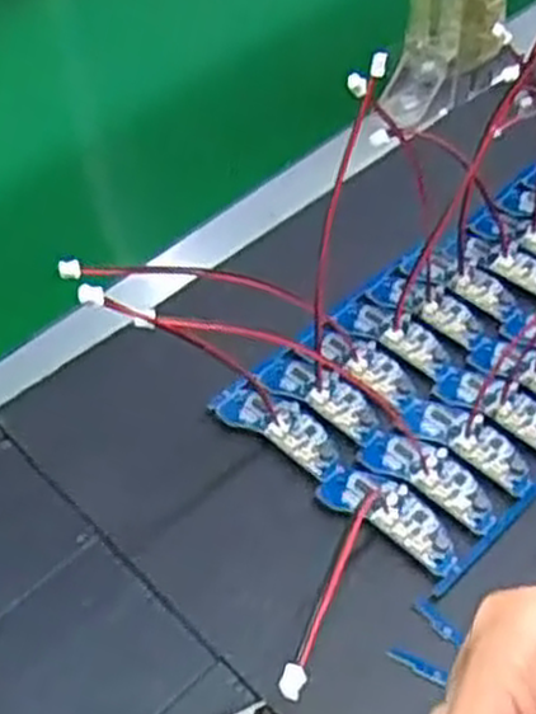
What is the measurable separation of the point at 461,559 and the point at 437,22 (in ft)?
1.107

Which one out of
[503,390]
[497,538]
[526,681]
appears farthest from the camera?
[503,390]

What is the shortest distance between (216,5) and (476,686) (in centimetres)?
80.4

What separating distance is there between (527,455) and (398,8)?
2.006 feet

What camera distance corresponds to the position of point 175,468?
44.3cm

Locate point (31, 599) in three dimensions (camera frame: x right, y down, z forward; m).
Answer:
(-0.096, 0.098, 0.401)

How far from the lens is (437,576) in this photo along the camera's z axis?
39.4cm

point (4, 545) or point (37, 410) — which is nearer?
point (4, 545)

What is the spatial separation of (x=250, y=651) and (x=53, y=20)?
0.727 m

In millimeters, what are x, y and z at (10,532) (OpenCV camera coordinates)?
(-111, 76, 424)

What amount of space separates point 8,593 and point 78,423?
0.301ft

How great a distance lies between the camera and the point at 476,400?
17.67 inches

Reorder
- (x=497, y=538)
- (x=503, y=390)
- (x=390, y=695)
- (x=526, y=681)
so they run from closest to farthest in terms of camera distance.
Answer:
(x=526, y=681) < (x=390, y=695) < (x=497, y=538) < (x=503, y=390)

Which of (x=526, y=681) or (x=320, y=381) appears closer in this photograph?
(x=526, y=681)

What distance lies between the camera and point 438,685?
0.366 metres

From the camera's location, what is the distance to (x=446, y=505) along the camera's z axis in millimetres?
414

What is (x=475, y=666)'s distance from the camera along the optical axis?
0.838 feet

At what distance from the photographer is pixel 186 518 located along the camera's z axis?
42.5cm

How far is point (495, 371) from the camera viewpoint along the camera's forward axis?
461mm

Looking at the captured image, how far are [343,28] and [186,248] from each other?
475mm

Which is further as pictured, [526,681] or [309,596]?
[309,596]

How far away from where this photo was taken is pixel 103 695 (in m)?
0.376

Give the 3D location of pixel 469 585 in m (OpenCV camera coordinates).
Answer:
(0.082, 0.093, 0.393)
